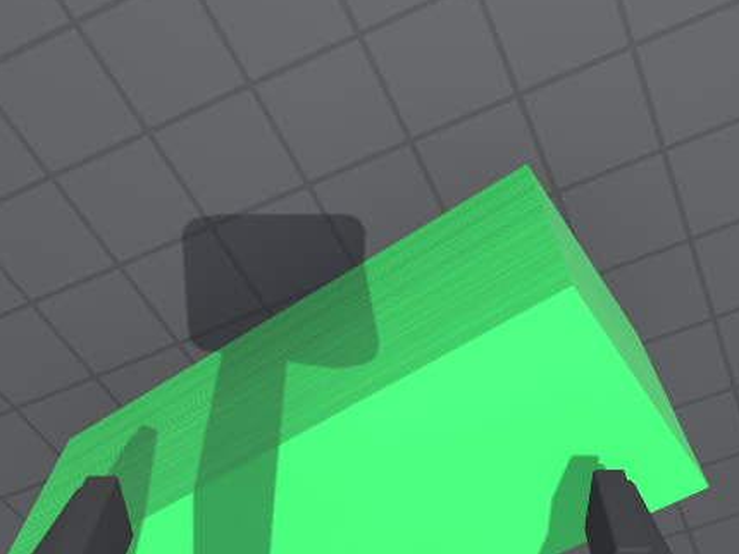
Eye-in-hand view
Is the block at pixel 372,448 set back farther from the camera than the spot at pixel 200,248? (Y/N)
N
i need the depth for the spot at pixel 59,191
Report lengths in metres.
Around 0.181 m.
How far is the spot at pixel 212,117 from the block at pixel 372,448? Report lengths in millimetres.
It's about 81 mm.
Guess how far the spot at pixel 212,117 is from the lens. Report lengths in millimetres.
Maybe 170 mm.
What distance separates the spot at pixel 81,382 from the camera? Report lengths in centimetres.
21.1 cm, roughly.
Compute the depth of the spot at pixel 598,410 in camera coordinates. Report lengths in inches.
That's 5.6 in.
